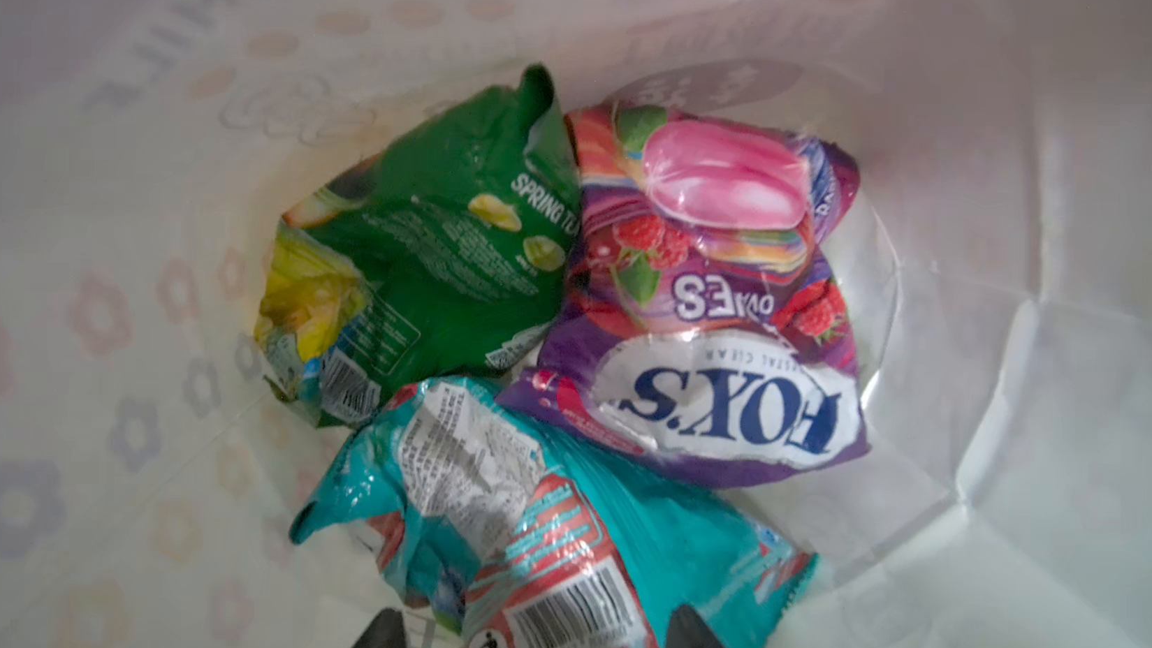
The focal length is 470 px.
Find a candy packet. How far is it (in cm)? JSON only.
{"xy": [699, 368], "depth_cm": 13.4}
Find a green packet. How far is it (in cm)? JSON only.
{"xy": [420, 257], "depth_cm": 15.0}
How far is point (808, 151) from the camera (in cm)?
15.1
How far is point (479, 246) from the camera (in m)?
0.142
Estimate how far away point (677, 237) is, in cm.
13.9
